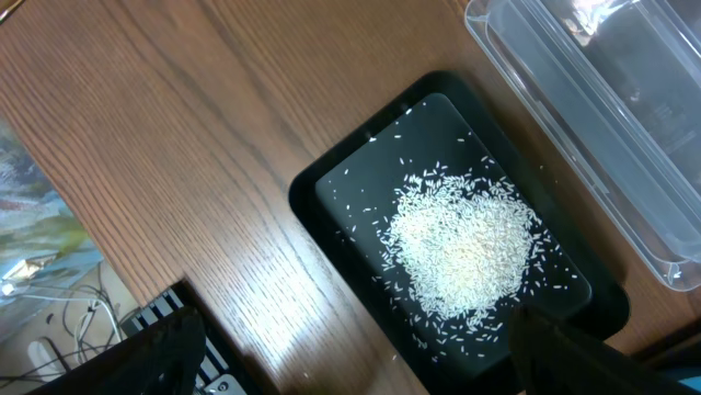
Looking at the rice at 466,247 and the surface at 29,184, the camera sits closer to the rice at 466,247.
Measured from the camera, the surface at 288,368 is 37.8 cm away.
The black tray at 329,187 appears at a camera distance of 35.8 cm.
